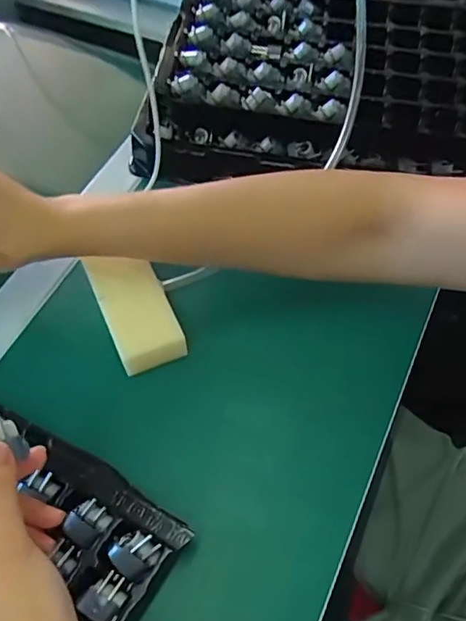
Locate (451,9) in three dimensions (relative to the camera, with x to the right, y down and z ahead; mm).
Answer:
(222, -297, 561)

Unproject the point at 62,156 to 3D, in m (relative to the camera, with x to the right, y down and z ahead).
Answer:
(-0.255, -0.223, 0.829)

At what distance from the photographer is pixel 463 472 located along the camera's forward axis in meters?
0.48

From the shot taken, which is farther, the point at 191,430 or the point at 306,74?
the point at 306,74

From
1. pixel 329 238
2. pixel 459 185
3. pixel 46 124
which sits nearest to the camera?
pixel 459 185

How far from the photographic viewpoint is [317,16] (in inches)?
22.16

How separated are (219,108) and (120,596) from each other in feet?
1.34

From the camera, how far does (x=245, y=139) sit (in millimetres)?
505

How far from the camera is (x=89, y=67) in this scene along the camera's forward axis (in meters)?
0.71

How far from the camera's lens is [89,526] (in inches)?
11.90

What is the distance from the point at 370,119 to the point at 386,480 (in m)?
0.34

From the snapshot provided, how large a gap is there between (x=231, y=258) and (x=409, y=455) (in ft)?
0.91

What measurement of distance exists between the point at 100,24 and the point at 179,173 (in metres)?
0.35

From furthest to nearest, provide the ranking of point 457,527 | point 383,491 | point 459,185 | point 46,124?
point 46,124 → point 383,491 → point 457,527 → point 459,185

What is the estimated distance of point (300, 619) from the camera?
295 millimetres

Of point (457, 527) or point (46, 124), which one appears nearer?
point (457, 527)

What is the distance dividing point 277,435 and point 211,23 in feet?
1.36

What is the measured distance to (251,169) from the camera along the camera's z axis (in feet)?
1.63

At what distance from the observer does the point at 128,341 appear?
38.5 cm

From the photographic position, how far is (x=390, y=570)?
442 millimetres

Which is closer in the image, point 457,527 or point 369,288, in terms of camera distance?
point 369,288

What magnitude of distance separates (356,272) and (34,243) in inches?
9.16

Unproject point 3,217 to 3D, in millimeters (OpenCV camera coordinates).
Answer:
(-159, -61, 376)
